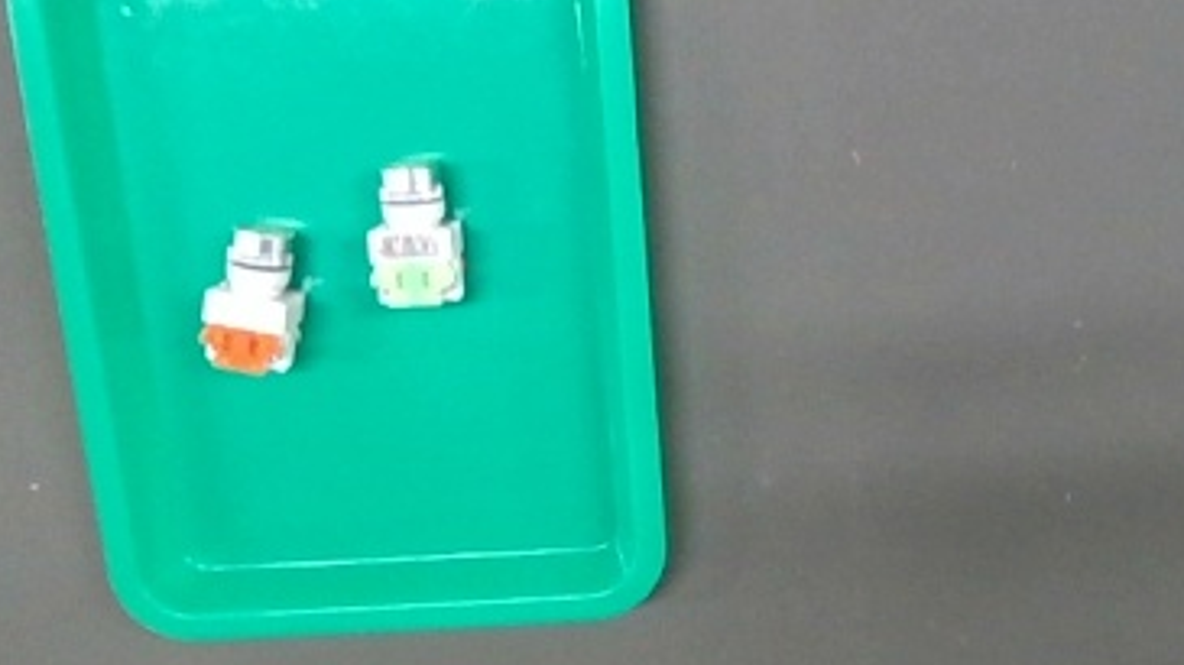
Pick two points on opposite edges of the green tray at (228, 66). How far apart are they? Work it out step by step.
Physical size ~ 26.2 cm
Edges: (60, 286), (642, 246)
Size in the image = sqrt((642 - 60)**2 + (286 - 246)**2) = 583 px
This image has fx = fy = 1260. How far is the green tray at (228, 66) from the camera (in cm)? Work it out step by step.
Distance = focal length * physical size / size in the image = 1260 * 26.2 / 583 = 56.6 cm
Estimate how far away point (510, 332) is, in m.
0.591
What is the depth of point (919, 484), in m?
0.610
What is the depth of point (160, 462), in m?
0.598
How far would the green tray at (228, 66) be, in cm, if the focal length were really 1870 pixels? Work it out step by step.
Distance = focal length * physical size / size in the image = 1870 * 26.2 / 583 = 84.0 cm
